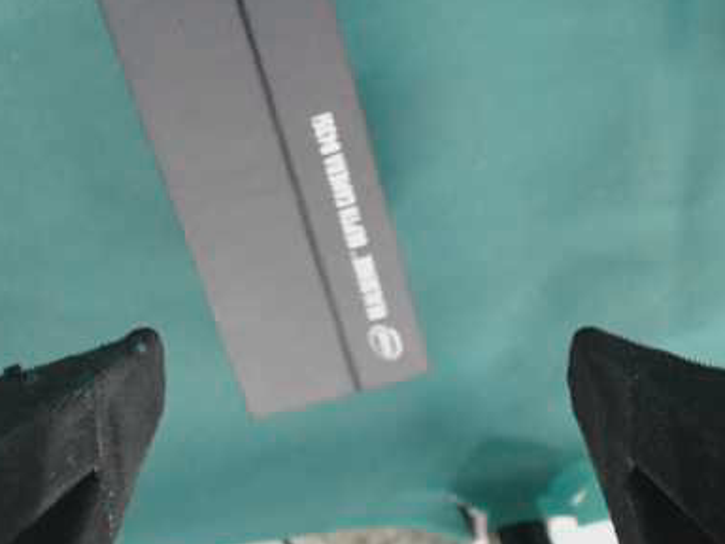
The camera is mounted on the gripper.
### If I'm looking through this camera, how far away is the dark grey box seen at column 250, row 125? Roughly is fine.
29 centimetres

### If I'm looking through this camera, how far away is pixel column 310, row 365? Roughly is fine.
32 centimetres

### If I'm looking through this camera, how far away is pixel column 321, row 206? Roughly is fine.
30 centimetres

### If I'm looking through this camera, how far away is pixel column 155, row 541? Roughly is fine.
47 centimetres

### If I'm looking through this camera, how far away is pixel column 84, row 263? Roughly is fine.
41 centimetres

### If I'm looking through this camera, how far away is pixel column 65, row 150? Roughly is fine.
39 centimetres

